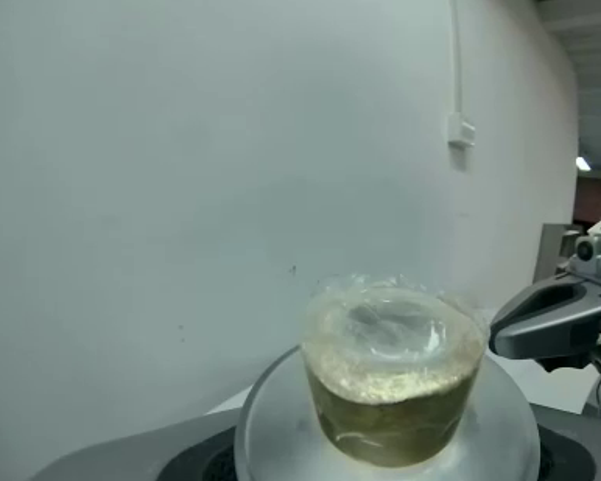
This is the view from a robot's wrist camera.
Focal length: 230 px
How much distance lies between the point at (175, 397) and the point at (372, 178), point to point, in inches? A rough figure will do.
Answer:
approx 26 in
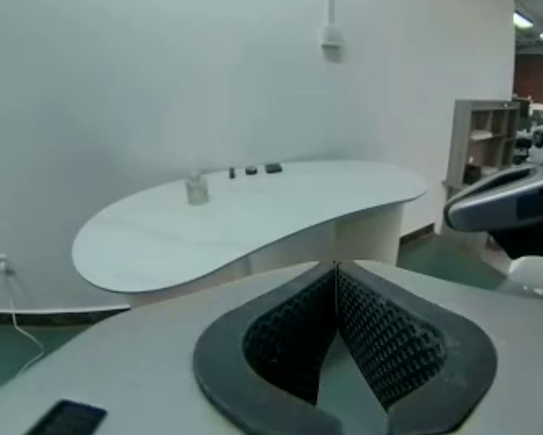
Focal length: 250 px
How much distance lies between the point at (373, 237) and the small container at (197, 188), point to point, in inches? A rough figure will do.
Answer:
approx 27 in
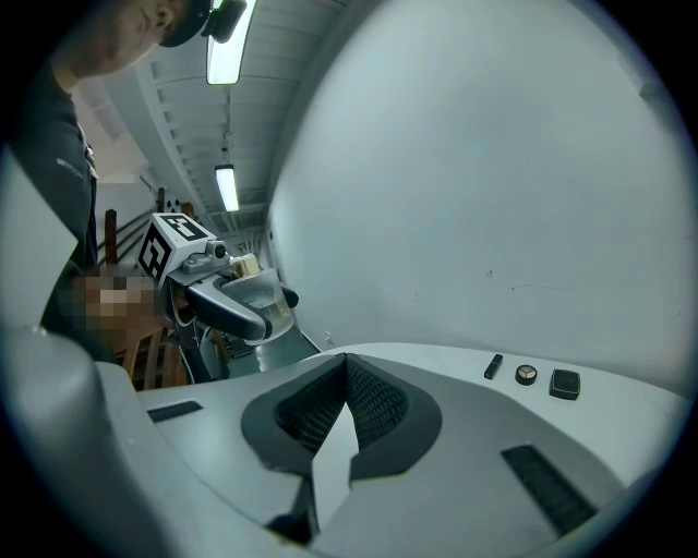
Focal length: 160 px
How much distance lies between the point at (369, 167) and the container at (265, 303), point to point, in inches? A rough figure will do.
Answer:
approx 25 in
